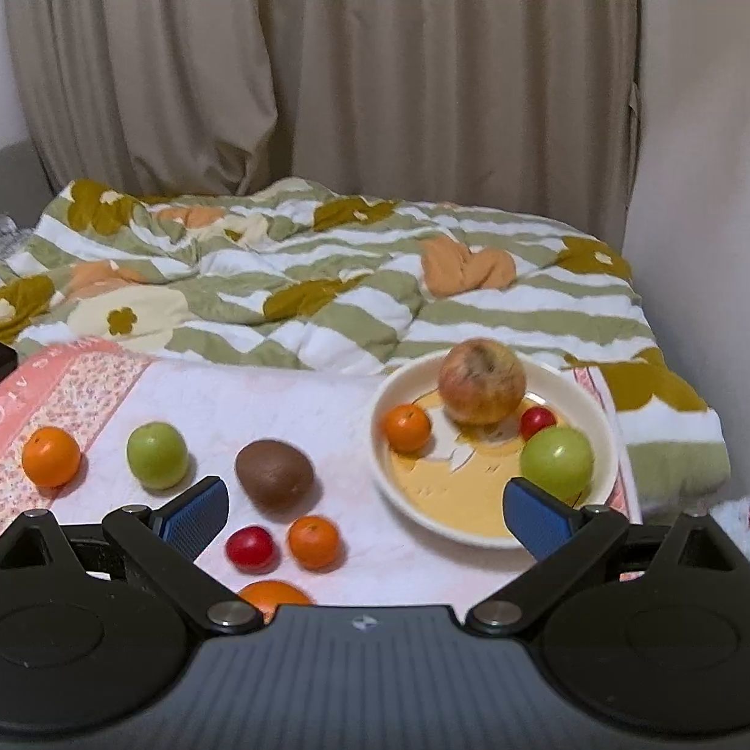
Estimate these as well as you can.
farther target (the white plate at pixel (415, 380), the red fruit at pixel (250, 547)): the white plate
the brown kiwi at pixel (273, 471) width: 0.050 meters
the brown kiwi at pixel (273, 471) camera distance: 0.307 meters
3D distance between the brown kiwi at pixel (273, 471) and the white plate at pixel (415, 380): 0.151 meters
